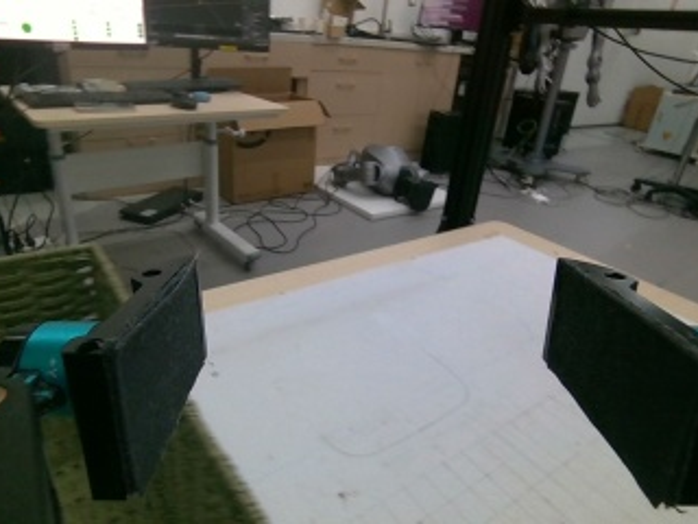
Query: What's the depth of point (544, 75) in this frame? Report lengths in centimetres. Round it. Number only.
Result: 407
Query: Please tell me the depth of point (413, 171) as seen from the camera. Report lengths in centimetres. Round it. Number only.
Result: 272
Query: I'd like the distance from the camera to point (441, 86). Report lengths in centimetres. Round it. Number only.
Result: 362
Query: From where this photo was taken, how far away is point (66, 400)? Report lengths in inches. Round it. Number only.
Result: 3
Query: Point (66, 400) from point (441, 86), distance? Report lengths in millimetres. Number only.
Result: 3871
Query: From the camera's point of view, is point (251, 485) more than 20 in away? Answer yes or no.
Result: no
